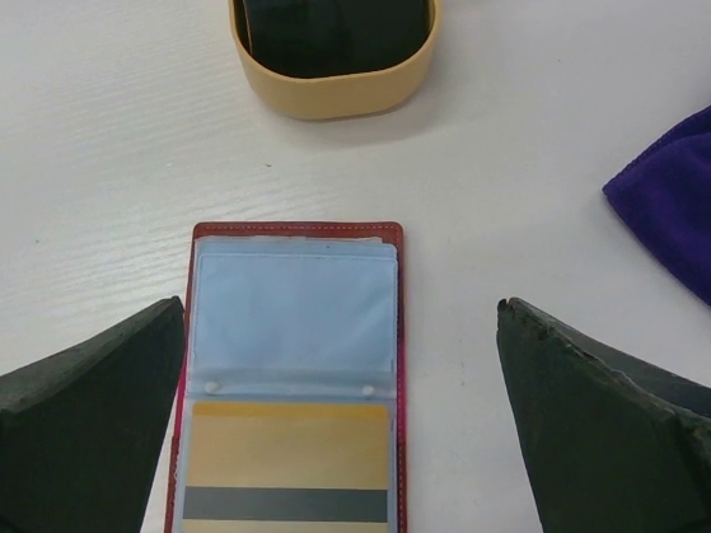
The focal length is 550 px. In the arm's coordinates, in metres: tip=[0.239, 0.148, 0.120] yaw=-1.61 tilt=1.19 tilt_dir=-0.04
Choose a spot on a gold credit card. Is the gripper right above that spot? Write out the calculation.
Gold credit card: pixel (289, 461)
Going straight down, the gripper lands at: (337, 352)
Offset right in the picture ≈ -0.020 m
Offset up in the picture ≈ -0.046 m
Picture right, in the arm's axes = (cos(yaw), sin(yaw)) = (cos(-1.61), sin(-1.61)) = (-0.039, -0.999)
Picture up, in the arm's axes = (-sin(yaw), cos(yaw)) = (0.999, -0.039)
Move = offset right · picture right + offset up · picture up = -0.020 · (-0.039, -0.999) + (-0.046) · (0.999, -0.039) = (-0.045, 0.022) m
New position = tip + move = (0.239, 0.148) + (-0.045, 0.022) = (0.194, 0.170) m
Distance to move = √((-0.045)² + 0.022²) = 0.050 m
Lined up (within 0.02 m)? 0.050 ≥ 0.02, so no
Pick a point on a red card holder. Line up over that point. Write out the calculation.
Red card holder: pixel (304, 230)
Going straight down, the gripper lands at: (337, 352)
Offset right in the picture ≈ -0.016 m
Offset up in the picture ≈ 0.060 m
Picture right, in the arm's axes = (cos(yaw), sin(yaw)) = (cos(-1.61), sin(-1.61)) = (-0.039, -0.999)
Picture up, in the arm's axes = (-sin(yaw), cos(yaw)) = (0.999, -0.039)
Move = offset right · picture right + offset up · picture up = -0.016 · (-0.039, -0.999) + 0.060 · (0.999, -0.039) = (0.061, 0.014) m
New position = tip + move = (0.239, 0.148) + (0.061, 0.014) = (0.300, 0.162) m
Distance to move = √(0.061² + 0.014²) = 0.063 m
Already lined up (within 0.02 m)? 0.063 ≥ 0.02, so no
